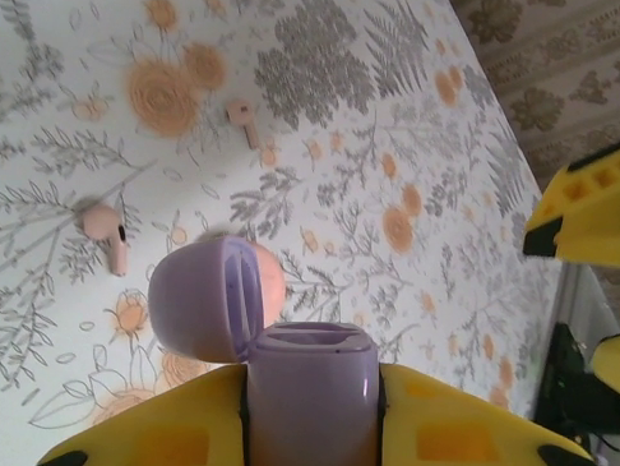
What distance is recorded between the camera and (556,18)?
62.7cm

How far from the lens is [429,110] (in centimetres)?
50.2

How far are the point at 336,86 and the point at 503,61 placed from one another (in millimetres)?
404

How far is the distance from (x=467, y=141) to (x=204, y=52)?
349mm

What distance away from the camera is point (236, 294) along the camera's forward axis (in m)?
0.086

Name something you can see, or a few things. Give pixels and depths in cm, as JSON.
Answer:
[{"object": "open hinged lid", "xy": [207, 300], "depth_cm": 7.8}]

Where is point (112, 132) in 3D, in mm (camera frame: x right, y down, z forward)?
(-99, -51, 245)

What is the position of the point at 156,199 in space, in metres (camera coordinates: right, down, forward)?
(-0.080, -0.017, 0.256)

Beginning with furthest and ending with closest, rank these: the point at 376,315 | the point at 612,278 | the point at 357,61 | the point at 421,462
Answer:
1. the point at 612,278
2. the point at 357,61
3. the point at 376,315
4. the point at 421,462

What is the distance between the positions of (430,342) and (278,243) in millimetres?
174

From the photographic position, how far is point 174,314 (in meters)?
0.080

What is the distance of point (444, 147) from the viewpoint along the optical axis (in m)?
0.510

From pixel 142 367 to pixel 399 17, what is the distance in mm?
430

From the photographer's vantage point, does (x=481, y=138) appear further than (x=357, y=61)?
Yes

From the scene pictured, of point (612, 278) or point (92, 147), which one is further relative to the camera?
point (612, 278)

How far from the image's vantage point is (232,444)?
0.216ft

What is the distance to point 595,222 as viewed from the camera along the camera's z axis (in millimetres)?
205

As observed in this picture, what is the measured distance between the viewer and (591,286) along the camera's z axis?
76.1cm
